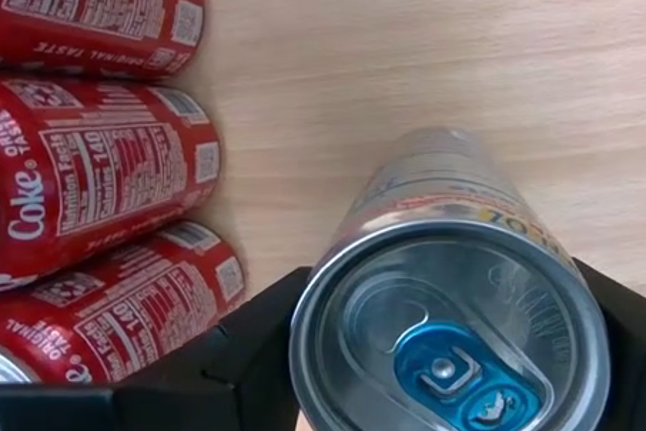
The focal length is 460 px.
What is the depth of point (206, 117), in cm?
21.6
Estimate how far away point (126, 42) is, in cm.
17.1
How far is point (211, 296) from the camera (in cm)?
20.2
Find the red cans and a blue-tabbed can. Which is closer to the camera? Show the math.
Red cans: pixel (81, 183), depth ≈ 13.6 cm
Blue-tabbed can: pixel (449, 321), depth ≈ 7.6 cm
Compare the depths: 7.6 < 13.6
Answer: blue-tabbed can
